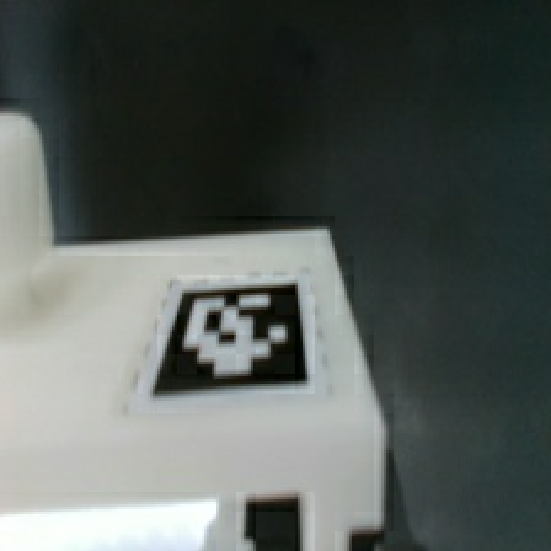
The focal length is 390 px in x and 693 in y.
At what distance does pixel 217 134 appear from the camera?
12.8cm

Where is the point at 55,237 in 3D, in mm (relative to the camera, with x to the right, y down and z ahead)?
(-76, -6, 133)

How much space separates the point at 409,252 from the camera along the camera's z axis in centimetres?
13.8

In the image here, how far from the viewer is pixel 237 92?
0.126 m

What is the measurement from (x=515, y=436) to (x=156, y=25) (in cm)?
15.5

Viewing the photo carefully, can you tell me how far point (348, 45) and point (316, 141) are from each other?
2.0 cm

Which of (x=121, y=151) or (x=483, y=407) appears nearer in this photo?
(x=121, y=151)

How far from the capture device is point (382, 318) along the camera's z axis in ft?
0.464

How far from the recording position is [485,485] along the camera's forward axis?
15.5cm

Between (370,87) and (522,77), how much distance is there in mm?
51

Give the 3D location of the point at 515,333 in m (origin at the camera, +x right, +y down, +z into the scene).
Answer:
(0.087, 0.013, 0.144)

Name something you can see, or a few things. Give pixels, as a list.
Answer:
- shell (20, 185)

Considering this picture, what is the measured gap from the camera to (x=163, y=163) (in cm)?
12.9

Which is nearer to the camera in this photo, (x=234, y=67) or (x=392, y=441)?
(x=234, y=67)

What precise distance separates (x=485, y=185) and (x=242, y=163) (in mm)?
84

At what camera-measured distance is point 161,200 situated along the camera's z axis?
5.17 inches

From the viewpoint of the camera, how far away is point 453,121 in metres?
0.130
